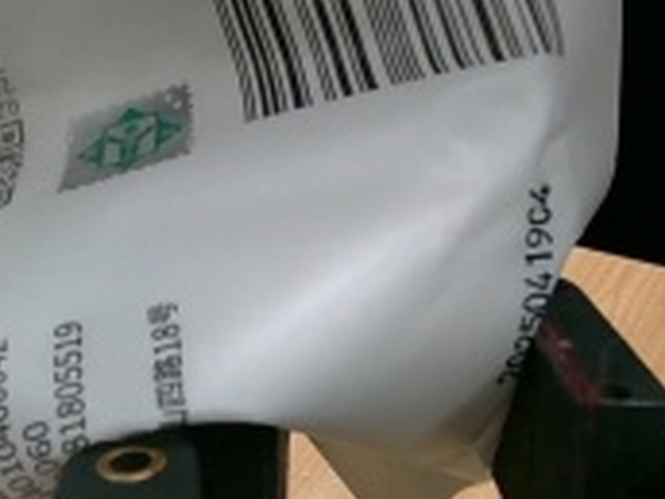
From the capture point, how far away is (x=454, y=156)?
0.07m

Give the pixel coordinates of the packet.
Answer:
(164, 172)

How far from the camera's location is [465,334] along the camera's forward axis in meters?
0.08

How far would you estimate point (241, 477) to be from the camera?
75mm

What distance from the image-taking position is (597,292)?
14.87 inches

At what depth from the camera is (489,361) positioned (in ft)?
0.27

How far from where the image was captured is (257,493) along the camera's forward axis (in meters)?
0.08

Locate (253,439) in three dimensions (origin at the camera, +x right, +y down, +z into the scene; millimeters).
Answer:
(-7, 17, 75)

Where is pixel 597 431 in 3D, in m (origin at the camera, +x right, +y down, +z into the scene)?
(0.023, 0.016, 0.072)

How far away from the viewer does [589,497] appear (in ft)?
0.24

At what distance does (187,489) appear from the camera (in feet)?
0.21
